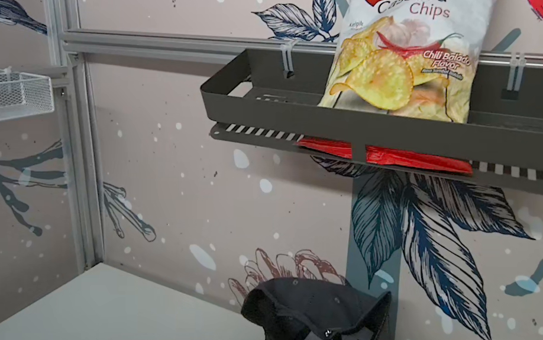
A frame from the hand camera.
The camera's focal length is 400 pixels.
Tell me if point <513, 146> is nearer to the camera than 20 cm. no
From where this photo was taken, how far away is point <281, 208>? 68.2 cm
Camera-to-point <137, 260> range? 87.6 cm
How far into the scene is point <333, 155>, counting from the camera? 42.8 cm
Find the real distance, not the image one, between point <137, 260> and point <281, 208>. 36.8 cm
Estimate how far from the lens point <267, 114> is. 43.8 cm
